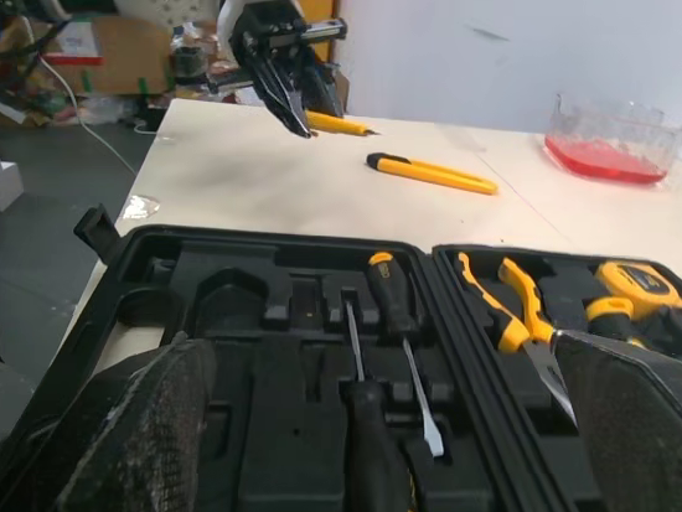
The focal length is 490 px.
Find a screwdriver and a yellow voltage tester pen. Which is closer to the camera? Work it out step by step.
Screwdriver: at (381, 486), depth: about 18.0 cm
Yellow voltage tester pen: at (388, 164), depth: about 54.6 cm
Depths: 18.0 < 54.6
Answer: screwdriver
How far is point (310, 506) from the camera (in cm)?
18.1
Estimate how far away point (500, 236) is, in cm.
45.3
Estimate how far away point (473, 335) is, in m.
0.267
